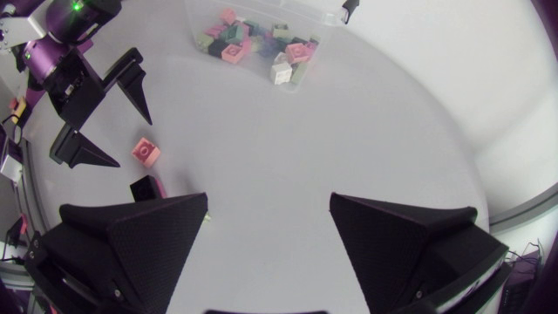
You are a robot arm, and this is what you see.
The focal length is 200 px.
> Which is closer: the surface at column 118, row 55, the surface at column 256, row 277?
the surface at column 256, row 277
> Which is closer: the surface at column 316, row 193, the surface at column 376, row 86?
the surface at column 316, row 193
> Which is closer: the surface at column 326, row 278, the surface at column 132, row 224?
the surface at column 132, row 224
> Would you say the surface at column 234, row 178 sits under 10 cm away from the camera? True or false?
false
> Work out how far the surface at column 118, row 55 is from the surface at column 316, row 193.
54.3 cm
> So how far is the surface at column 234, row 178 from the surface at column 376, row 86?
37.3 cm
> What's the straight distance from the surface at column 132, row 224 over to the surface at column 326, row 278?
26.4 cm
